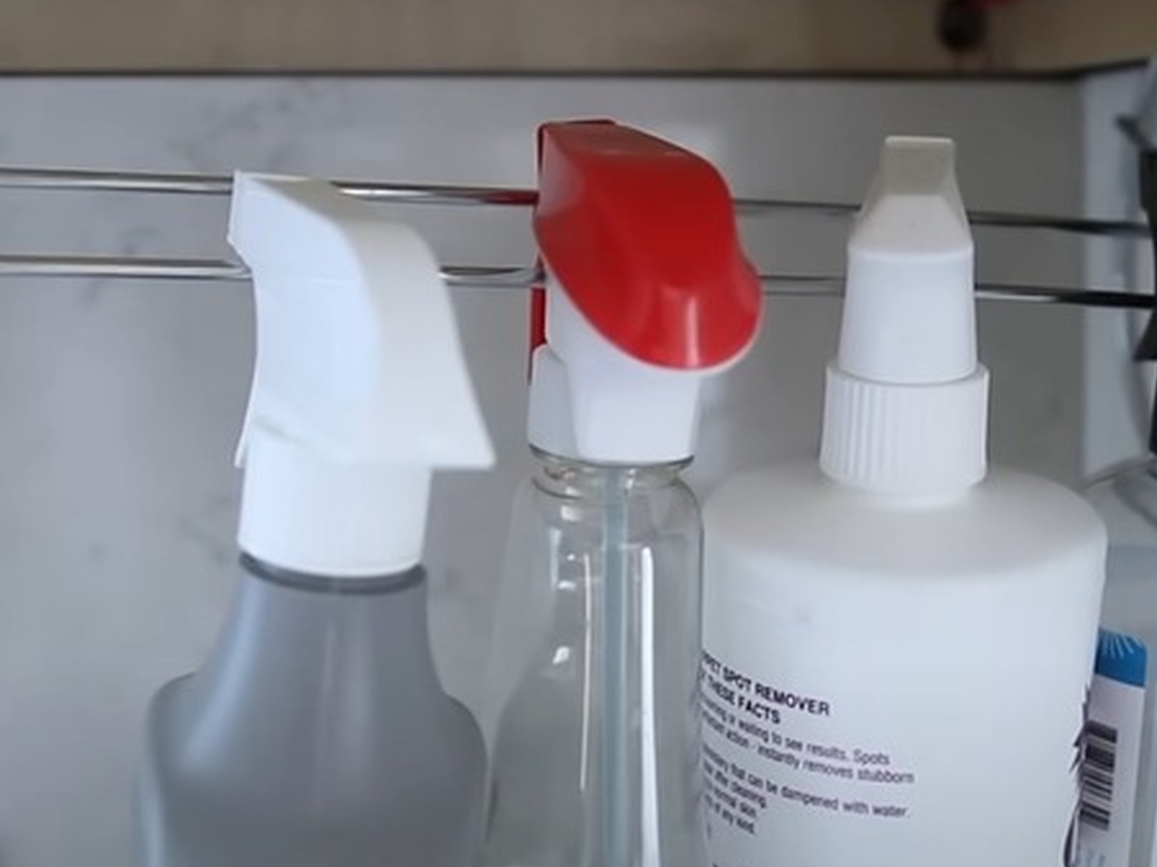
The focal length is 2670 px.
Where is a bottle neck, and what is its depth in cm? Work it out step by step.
Position in the image: (317, 657)
Edges: (191, 683), (425, 631)
Size in the image = √((425 − 191)² + (683 − 631)²) = 240 px
Real size ≈ 5.4 cm
Depth = focal length × real size / size in the image = 2670 × 5.4 / 240 = 60.1 cm
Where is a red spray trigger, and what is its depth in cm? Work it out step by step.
Position in the image: (646, 245)
Edges: (554, 124), (731, 361)
Size in the image = √((731 − 554)² + (361 − 124)²) = 296 px
Real size ≈ 6.5 cm
Depth = focal length × real size / size in the image = 2670 × 6.5 / 296 = 58.6 cm
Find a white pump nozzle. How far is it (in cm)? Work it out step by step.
Position in the image: (345, 384)
Edges: (325, 183), (366, 574)
Size in the image = √((366 − 325)² + (574 − 183)²) = 393 px
Real size ≈ 8.5 cm
Depth = focal length × real size / size in the image = 2670 × 8.5 / 393 = 57.7 cm
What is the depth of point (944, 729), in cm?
63.6
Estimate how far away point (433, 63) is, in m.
0.797
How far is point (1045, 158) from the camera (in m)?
0.845
